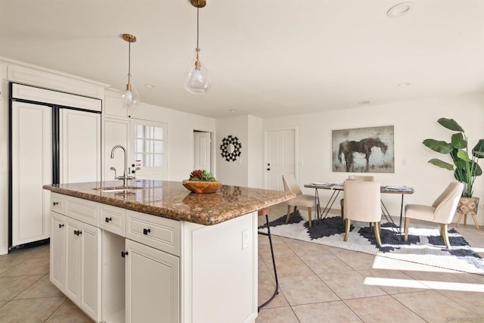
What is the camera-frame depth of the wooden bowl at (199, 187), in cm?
172.9
